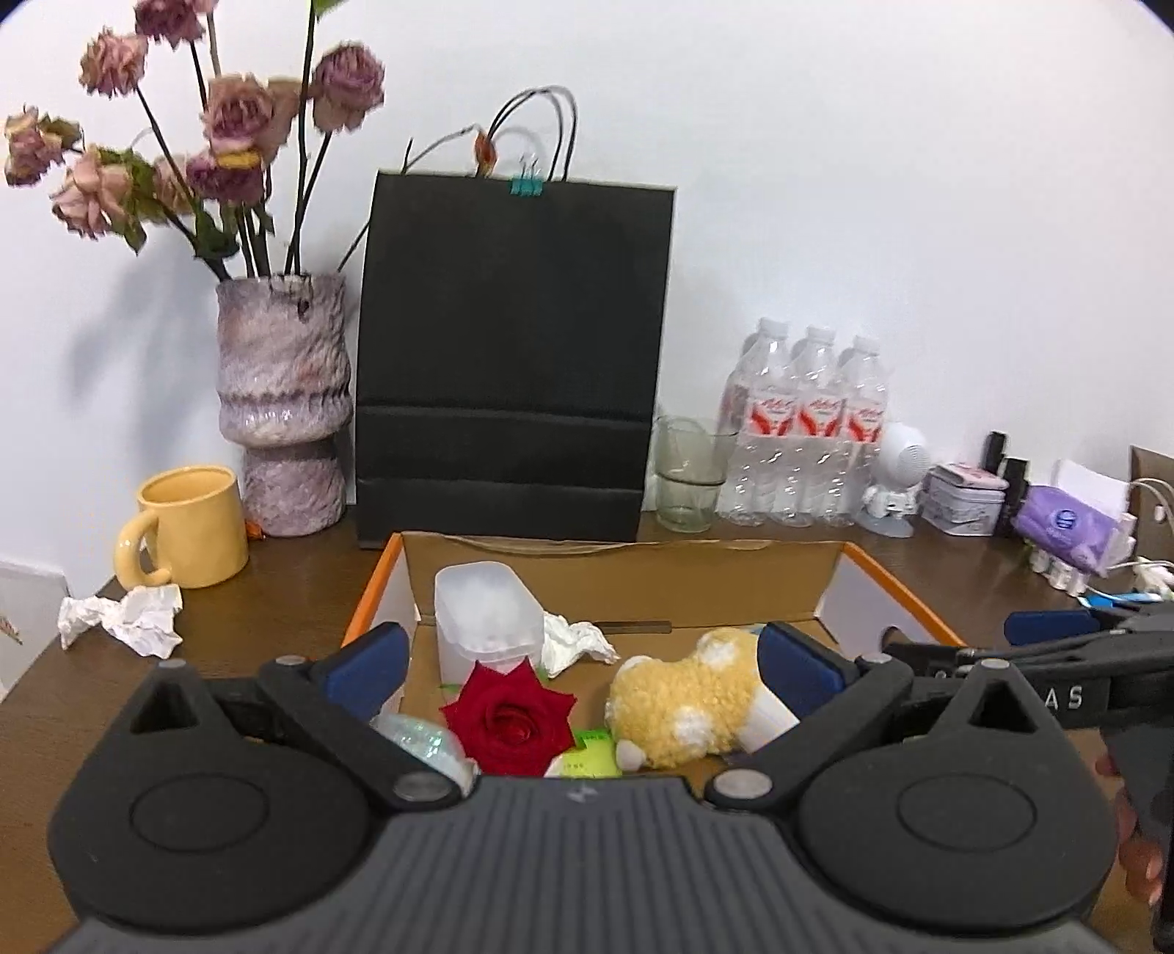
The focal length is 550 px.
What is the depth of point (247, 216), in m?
0.337
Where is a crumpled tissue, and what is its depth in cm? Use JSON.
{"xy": [122, 622], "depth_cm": 27.7}
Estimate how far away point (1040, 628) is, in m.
0.200
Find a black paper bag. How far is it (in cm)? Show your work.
Position in the image: (511, 353)
Endpoints: (357, 356), (658, 375)
Size in the image = √((658 − 357)² + (375 − 356)²) = 302 px
True size ≈ 25.2 cm
Distance = focal length × true size ÷ size in the image = 550 × 25.2 ÷ 302 = 45.9 cm
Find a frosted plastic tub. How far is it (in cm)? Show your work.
Position in the image: (481, 617)
Endpoints: (436, 627), (545, 615)
Size in the image = √((545 − 436)² + (627 − 615)²) = 110 px
True size ≈ 5.3 cm
Distance = focal length × true size ÷ size in the image = 550 × 5.3 ÷ 110 = 26.5 cm
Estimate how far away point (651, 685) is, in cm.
25.7
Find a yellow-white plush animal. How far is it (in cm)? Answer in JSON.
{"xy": [687, 709], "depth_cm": 24.8}
